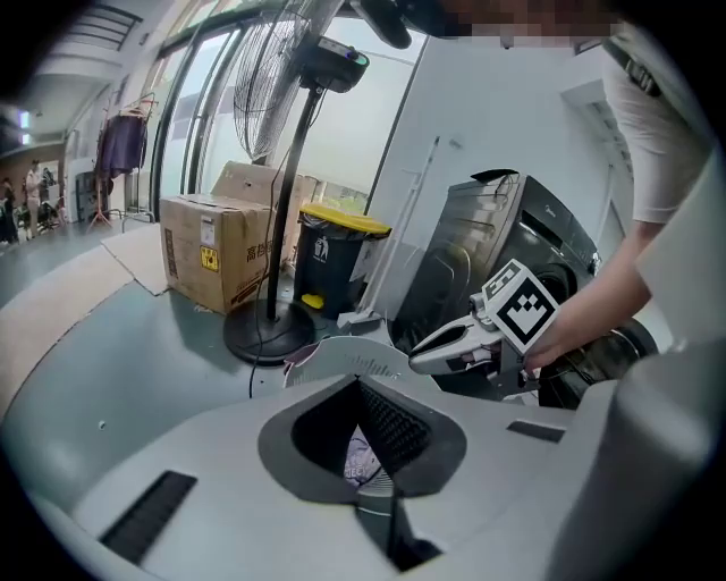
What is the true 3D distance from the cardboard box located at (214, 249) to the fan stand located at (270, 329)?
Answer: 38.3 centimetres.
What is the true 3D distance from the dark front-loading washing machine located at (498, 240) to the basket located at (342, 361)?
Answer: 51.7 centimetres.
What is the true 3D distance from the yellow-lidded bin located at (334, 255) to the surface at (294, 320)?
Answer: 34.7 centimetres.
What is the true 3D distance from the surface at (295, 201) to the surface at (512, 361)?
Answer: 116.7 centimetres.
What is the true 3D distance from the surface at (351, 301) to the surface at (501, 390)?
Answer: 86.9 centimetres.
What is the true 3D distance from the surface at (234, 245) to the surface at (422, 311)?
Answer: 81.5 centimetres.
